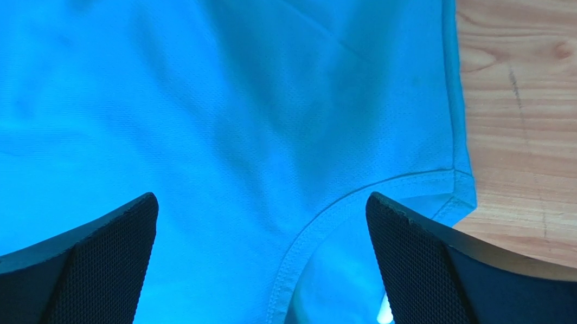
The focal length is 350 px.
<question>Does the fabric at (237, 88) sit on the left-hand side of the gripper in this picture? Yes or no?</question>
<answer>yes</answer>
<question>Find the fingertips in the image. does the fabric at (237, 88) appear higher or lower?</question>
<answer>The fabric at (237, 88) is higher in the image.</answer>
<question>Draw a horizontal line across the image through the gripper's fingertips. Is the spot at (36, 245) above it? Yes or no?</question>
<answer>No.</answer>
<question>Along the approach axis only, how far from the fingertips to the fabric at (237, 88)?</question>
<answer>I'd say 64 millimeters.</answer>
